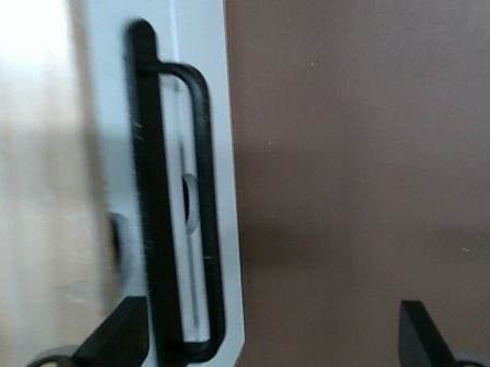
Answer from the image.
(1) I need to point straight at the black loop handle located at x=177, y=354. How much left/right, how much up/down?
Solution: Left: 5.6 cm / down: 4.4 cm
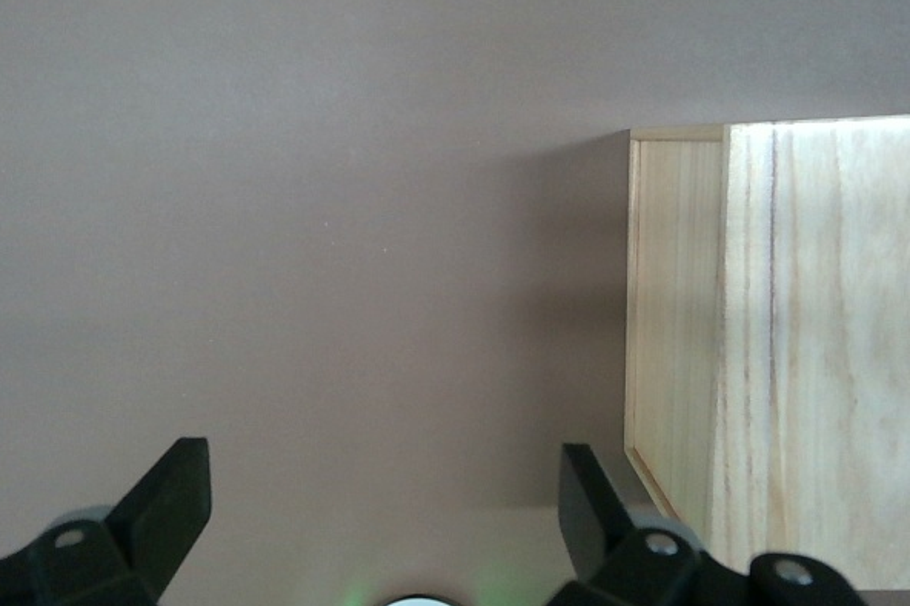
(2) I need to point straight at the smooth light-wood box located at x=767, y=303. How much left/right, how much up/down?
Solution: Right: 24.1 cm / up: 0.7 cm
